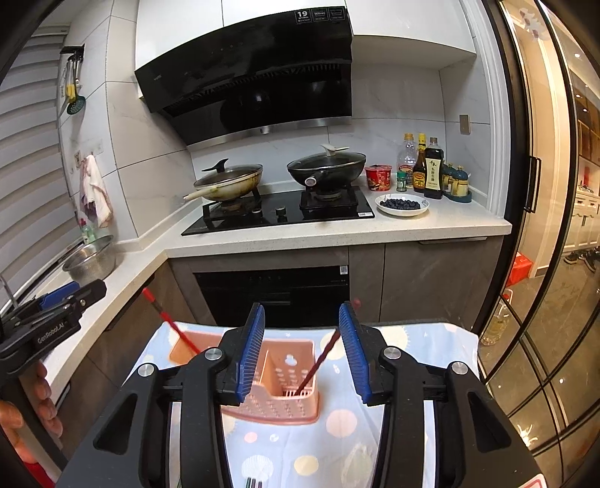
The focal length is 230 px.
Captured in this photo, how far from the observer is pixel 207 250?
2.520 feet

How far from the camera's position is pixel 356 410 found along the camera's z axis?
0.952 ft

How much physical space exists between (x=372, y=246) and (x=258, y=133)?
806 mm

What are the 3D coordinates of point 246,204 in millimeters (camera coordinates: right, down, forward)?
(-254, -223, 1040)

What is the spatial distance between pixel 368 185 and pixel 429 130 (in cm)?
49.2

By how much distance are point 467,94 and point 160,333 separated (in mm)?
1411

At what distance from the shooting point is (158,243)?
0.848 m

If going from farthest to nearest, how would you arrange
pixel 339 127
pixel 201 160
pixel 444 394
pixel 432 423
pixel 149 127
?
1. pixel 201 160
2. pixel 339 127
3. pixel 149 127
4. pixel 432 423
5. pixel 444 394

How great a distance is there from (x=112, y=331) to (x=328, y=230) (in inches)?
29.80

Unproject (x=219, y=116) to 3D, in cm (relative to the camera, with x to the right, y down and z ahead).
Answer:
(-40.1, -66.4, 94.5)

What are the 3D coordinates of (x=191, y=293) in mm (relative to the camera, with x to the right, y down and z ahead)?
(-466, 175, 900)

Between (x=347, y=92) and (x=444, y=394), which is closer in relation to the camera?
(x=444, y=394)

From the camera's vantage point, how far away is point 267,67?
2.179ft

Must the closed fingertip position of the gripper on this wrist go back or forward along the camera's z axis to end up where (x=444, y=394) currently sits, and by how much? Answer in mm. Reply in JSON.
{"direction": "back", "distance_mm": 69}

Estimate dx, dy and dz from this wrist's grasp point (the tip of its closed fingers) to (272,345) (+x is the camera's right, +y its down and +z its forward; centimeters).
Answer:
(-3.7, 8.0, 14.5)

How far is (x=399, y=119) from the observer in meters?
0.983

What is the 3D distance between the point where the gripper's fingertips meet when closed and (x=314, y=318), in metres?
0.801

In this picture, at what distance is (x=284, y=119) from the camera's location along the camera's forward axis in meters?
0.991

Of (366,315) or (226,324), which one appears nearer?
(366,315)

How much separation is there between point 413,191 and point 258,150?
0.817 metres

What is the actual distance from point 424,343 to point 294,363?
0.843 ft

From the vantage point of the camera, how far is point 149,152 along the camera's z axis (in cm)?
82.7

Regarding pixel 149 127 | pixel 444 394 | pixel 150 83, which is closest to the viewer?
pixel 444 394

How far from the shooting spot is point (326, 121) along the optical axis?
1.000 meters

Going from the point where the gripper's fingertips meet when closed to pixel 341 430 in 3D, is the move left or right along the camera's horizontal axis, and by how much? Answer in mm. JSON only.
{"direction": "right", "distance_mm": 58}

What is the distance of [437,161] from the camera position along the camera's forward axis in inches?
31.21

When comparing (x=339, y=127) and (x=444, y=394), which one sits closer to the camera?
(x=444, y=394)
